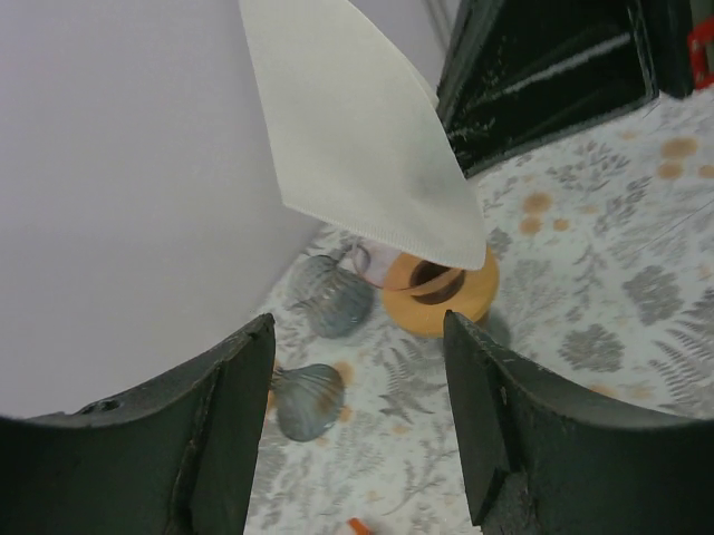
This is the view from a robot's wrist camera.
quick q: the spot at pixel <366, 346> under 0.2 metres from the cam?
No.

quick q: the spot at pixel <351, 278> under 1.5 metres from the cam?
Yes.

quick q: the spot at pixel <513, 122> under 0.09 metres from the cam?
No.

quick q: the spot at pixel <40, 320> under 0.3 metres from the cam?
No.

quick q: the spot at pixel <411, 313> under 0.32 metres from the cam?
No.

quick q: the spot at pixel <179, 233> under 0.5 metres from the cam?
No.

